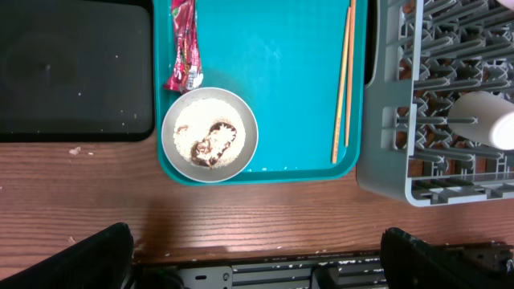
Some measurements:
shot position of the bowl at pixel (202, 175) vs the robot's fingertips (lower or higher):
Higher.
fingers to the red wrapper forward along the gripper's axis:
25.1 cm.
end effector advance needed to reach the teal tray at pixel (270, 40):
33.6 cm.
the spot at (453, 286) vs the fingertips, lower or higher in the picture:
Lower.
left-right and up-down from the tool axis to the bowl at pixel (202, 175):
7.2 cm to the left, then 11.3 cm down.
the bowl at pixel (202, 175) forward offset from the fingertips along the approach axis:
21.8 cm.
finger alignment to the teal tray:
1.8 cm to the right, then 4.2 cm up.
